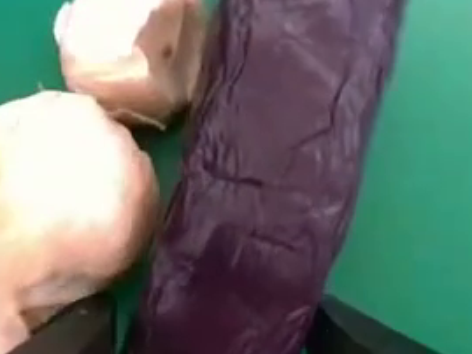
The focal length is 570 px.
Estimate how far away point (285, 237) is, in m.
0.092
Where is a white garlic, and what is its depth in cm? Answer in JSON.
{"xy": [41, 207], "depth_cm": 9.7}
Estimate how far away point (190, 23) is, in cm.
11.5
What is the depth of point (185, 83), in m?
0.119
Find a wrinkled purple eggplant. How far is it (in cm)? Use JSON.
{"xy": [302, 44], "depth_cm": 9.3}
